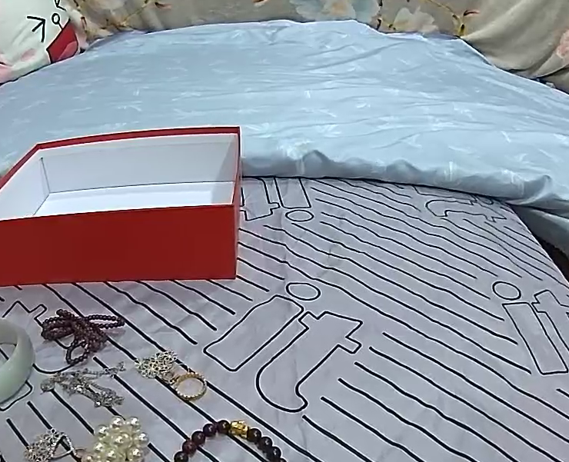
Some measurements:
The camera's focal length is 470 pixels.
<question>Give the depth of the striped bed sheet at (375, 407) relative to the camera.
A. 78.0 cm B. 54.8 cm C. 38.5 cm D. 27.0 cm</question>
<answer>D. 27.0 cm</answer>
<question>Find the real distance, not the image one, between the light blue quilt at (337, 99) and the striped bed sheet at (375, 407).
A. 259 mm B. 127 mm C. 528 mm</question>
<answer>C. 528 mm</answer>
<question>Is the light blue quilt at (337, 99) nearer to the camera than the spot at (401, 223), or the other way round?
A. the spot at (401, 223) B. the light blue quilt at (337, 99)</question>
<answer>A. the spot at (401, 223)</answer>
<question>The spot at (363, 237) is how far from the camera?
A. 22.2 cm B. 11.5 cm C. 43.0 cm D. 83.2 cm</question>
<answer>C. 43.0 cm</answer>
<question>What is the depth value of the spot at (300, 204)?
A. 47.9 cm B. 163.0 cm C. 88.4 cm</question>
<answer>A. 47.9 cm</answer>
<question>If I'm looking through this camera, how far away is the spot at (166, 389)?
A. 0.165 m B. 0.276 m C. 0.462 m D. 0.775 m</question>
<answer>B. 0.276 m</answer>
